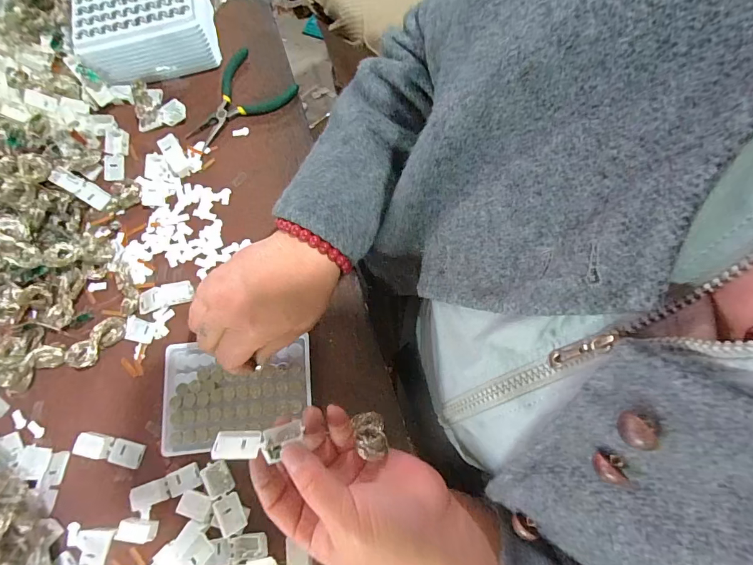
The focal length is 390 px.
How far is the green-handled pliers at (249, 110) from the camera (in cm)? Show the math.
Edge pixels: (248, 51), (186, 138)
True size across the view ≈ 11.6 cm
Apparent size = √((248 − 186)² + (138 − 51)²) = 107 px
Depth = focal length × true size ÷ apparent size = 390 × 11.6 ÷ 107 = 42.3 cm
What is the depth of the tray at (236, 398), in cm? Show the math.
Edge pixels: (163, 396), (311, 396)
True size across the view ≈ 13.0 cm
Apparent size = 311 − 163 = 148 px
Depth = focal length × true size ÷ apparent size = 390 × 13.0 ÷ 148 = 34.3 cm
